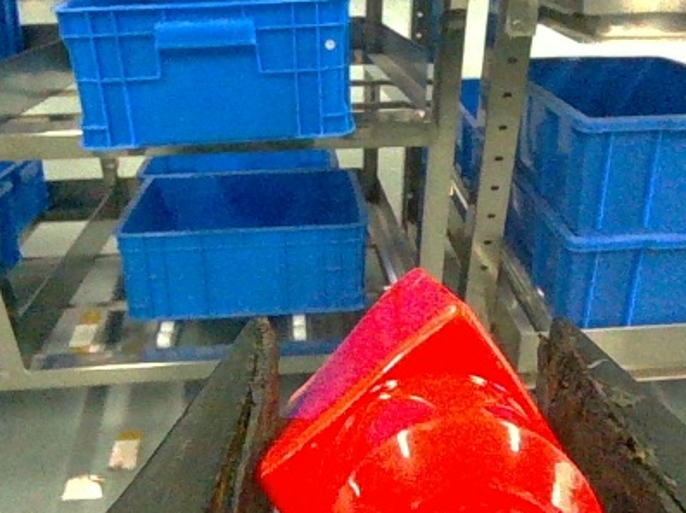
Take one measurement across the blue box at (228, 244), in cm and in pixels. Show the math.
Physical size ~ 40.7 cm
Edges: (120, 249), (365, 239)
Size in pixels = sqrt((365 - 120)**2 + (249 - 239)**2) = 245 px
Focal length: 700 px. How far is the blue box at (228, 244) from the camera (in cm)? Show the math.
Depth = focal length * physical size / size in pixels = 700 * 40.7 / 245 = 116.3 cm
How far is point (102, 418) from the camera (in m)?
1.36
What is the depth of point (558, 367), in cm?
9.6
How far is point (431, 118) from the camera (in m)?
0.93
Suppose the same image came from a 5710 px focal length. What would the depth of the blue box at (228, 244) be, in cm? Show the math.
Depth = focal length * physical size / size in pixels = 5710 * 40.7 / 245 = 948.6 cm
